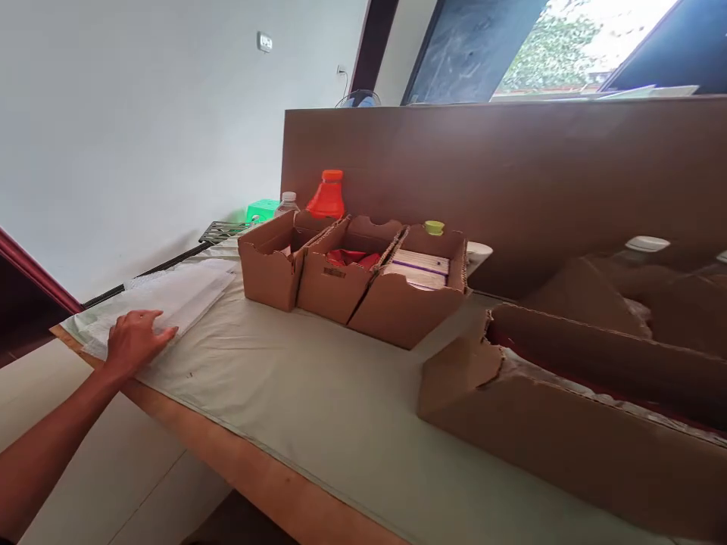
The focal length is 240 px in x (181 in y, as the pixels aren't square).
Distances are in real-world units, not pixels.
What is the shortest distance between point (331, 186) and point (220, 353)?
1.587 feet

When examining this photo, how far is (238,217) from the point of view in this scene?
1473 mm

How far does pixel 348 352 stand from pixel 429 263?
0.883ft

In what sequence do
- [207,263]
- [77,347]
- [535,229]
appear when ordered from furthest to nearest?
[535,229] > [207,263] > [77,347]

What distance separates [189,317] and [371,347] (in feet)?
1.13

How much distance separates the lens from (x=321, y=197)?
1.725ft

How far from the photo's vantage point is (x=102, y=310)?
1.092ft

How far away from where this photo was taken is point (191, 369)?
0.31m

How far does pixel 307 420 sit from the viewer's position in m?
0.32

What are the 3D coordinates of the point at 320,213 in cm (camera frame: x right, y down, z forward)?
(-8.9, -17.3, 53.3)

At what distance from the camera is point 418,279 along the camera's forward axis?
1.571 ft

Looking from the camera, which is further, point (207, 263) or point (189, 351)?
point (207, 263)

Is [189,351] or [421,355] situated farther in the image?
[421,355]

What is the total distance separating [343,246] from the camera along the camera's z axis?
0.60 m

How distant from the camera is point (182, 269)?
48.4cm

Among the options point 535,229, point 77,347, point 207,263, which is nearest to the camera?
point 77,347

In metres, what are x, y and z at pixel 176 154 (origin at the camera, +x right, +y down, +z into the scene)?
(-1.222, -1.105, 1.317)

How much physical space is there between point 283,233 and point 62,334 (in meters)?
0.52

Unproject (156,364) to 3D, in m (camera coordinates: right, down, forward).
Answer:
(-0.316, 0.201, 0.292)

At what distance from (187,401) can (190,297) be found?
0.774 feet

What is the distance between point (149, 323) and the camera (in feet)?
0.92

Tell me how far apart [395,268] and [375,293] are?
105mm
